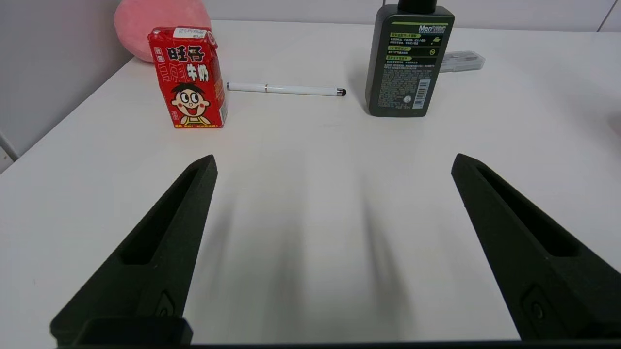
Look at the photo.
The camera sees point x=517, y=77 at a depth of 0.422 m.
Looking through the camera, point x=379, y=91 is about 0.311 m away.
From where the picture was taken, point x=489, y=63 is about 0.455 m away.
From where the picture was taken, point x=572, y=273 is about 0.070 m away.
